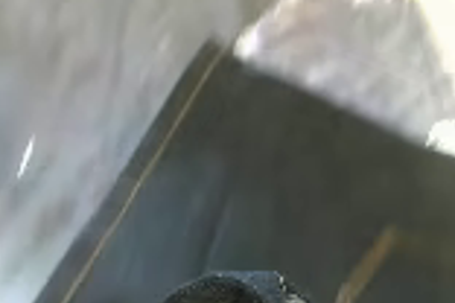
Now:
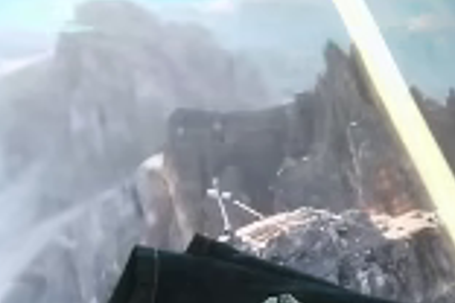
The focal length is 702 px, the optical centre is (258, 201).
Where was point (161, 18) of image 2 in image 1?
out of view
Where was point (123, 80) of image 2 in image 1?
out of view
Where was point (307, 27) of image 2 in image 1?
out of view
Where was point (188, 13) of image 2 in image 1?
out of view
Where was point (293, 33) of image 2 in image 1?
out of view
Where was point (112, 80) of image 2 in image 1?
out of view
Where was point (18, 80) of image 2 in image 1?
out of view
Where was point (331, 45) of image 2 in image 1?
out of view
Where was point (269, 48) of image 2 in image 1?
out of view
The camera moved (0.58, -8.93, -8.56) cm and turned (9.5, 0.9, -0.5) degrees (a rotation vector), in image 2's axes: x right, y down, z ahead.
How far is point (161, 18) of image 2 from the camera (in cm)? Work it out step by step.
Match in image 1: out of view, so can't triangulate
Estimated depth: about 78.2 cm
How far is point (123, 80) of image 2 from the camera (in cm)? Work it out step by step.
Match in image 1: out of view, so can't triangulate
Estimated depth: about 71.7 cm
